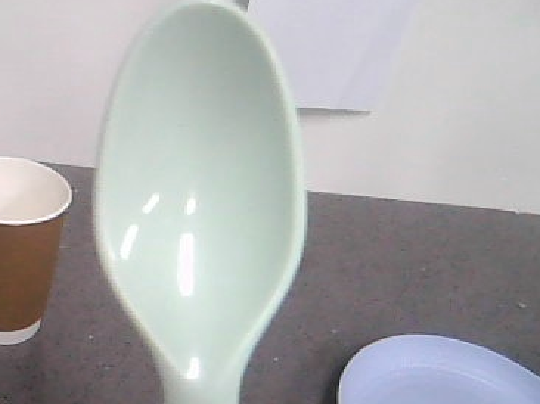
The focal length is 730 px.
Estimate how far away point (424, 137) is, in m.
0.86
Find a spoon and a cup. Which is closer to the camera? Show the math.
Spoon: pixel (201, 204), depth ≈ 13.5 cm
Cup: pixel (11, 199), depth ≈ 57.5 cm
Compare the depths: 13.5 < 57.5
Closer: spoon
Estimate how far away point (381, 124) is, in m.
0.84
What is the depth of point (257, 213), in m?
0.13
